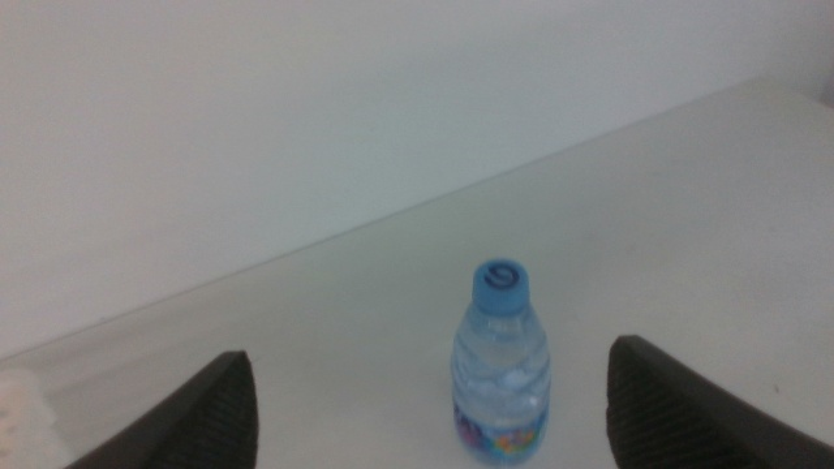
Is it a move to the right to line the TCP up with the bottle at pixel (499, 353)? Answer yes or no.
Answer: Yes
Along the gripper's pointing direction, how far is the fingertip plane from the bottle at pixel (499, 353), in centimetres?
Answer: 21.1 centimetres
